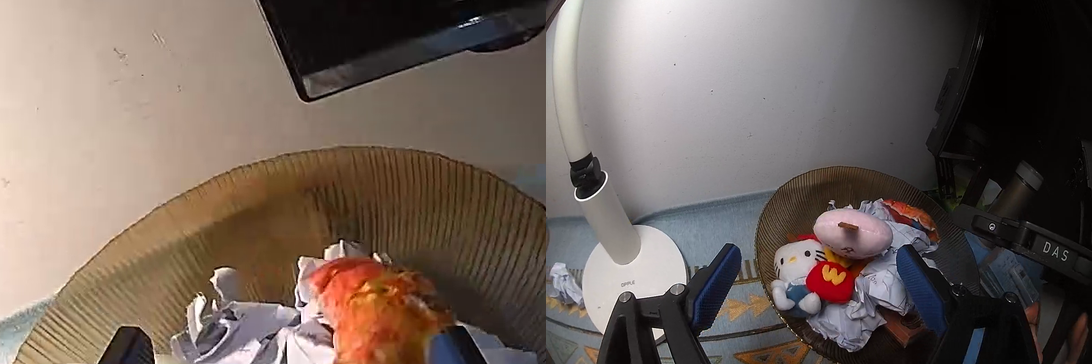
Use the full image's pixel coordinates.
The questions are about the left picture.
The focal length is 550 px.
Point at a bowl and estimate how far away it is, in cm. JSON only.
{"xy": [370, 172], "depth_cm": 25.8}
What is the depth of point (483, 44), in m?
0.138
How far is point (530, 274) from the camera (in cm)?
19.4
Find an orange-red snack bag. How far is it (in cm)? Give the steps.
Position in the image: (379, 323)
Edge pixels: (332, 340), (449, 310)
Size in pixels = √((449 − 332)² + (340 − 310)²) = 121 px
Physical size ≈ 3.8 cm
Depth = focal length × physical size / size in pixels = 550 × 3.8 / 121 = 17.3 cm
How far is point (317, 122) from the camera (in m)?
0.278
